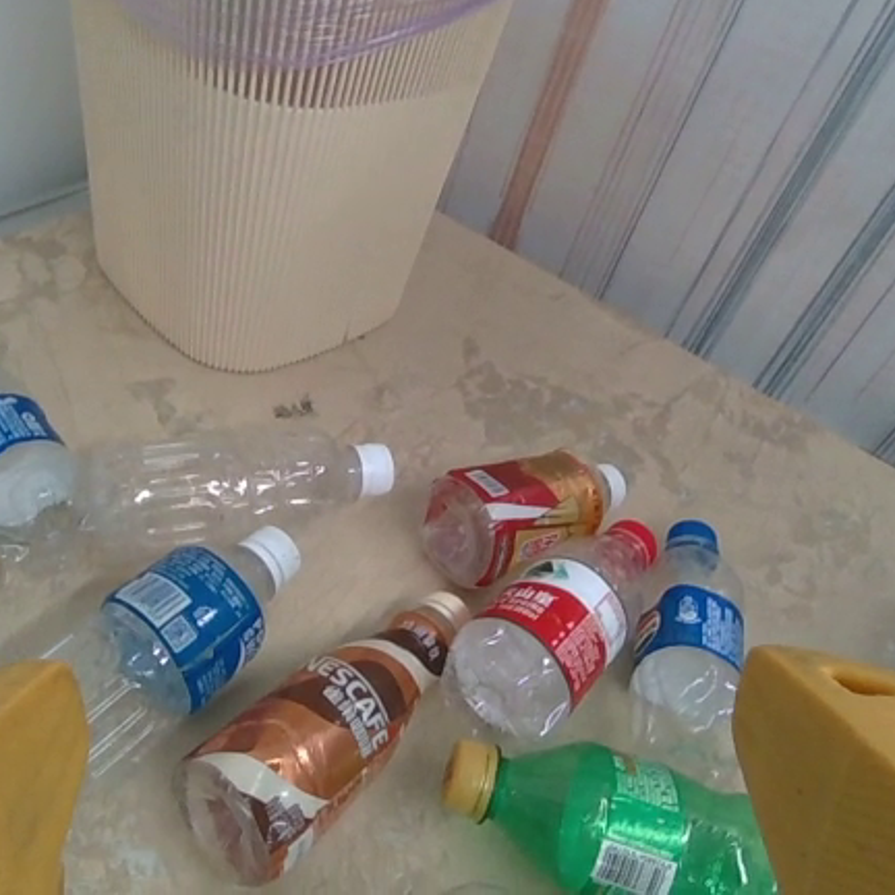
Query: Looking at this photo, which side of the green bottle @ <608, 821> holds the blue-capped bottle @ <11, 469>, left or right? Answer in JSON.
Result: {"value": "left"}
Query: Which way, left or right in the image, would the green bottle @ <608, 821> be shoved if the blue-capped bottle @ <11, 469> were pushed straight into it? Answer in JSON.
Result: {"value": "right"}
